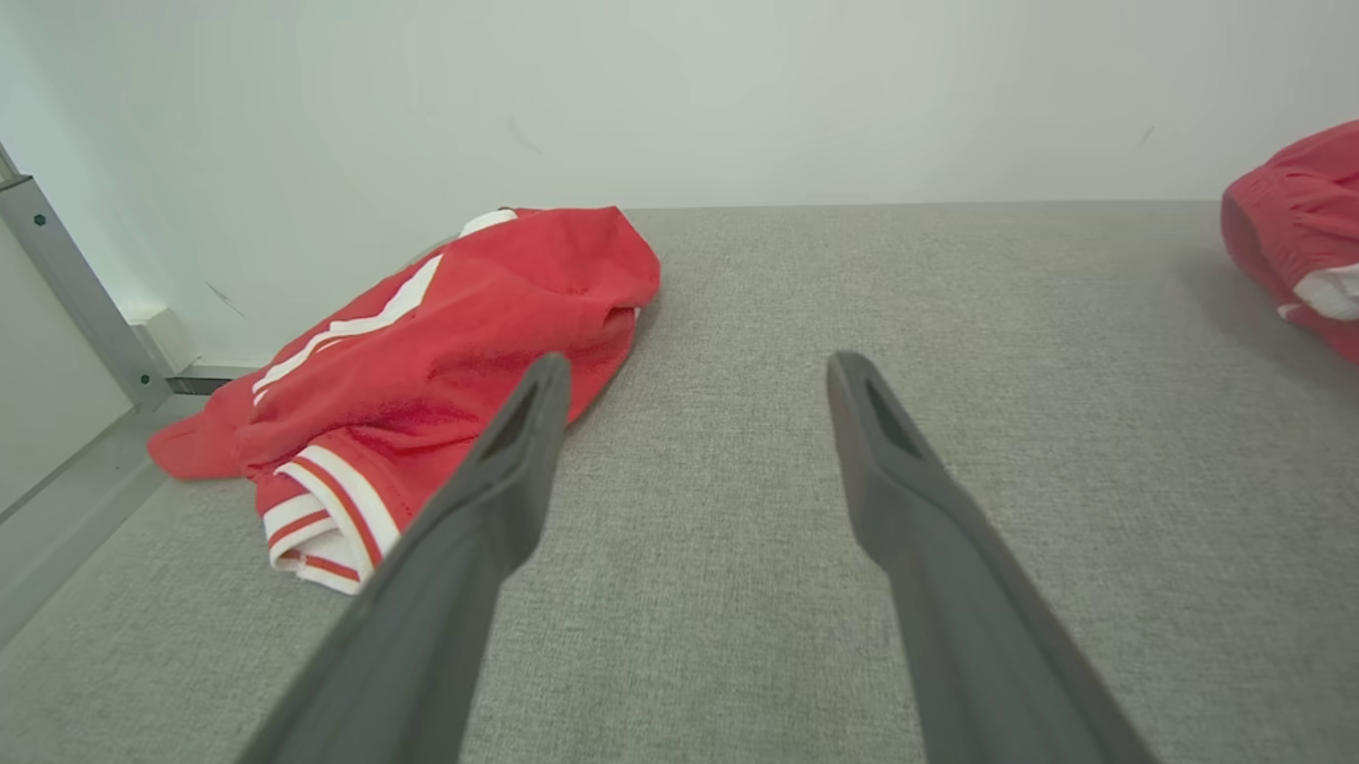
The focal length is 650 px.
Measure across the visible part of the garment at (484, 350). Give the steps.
Real size ~ 19.9 cm
Endpoints: (258, 511), (642, 239)
Size in the image = sqrt((642 - 258)**2 + (511 - 239)**2) = 471 px
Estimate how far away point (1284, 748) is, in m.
0.156
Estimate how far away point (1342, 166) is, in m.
0.252
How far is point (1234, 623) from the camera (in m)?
0.180
